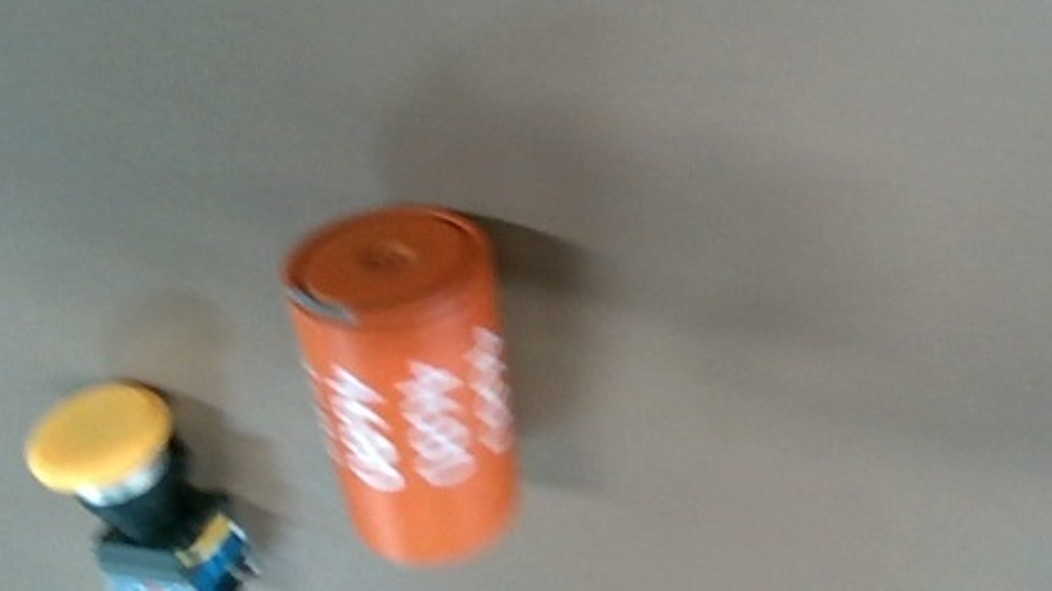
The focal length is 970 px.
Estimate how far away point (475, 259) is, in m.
0.214
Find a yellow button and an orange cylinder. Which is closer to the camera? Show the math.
Yellow button: at (110, 430), depth ≈ 28.1 cm
Orange cylinder: at (390, 286), depth ≈ 20.5 cm
Compare the depths: 20.5 < 28.1
Closer to the camera: orange cylinder
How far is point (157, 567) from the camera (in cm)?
30.3
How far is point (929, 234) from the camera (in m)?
0.203
